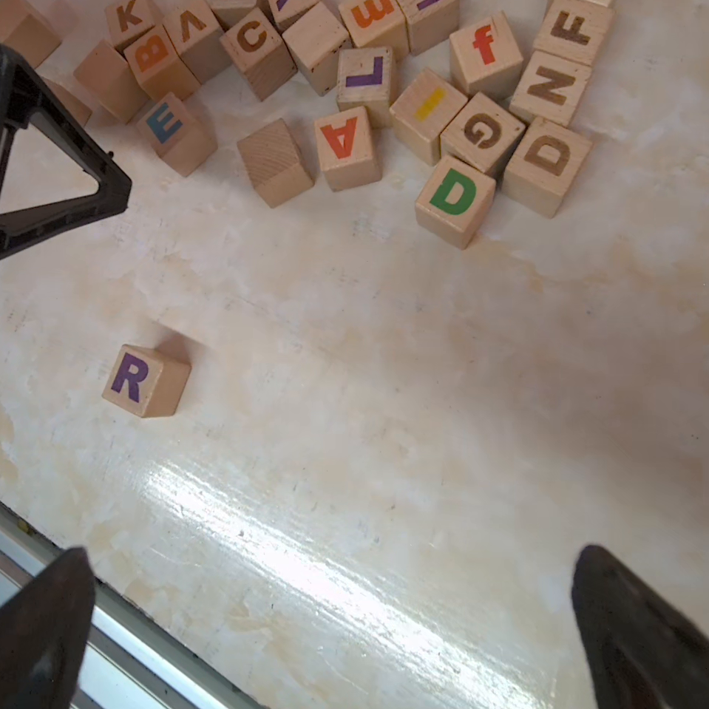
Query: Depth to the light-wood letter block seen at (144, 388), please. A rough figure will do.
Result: 265mm
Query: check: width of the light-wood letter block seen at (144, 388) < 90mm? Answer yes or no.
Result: yes
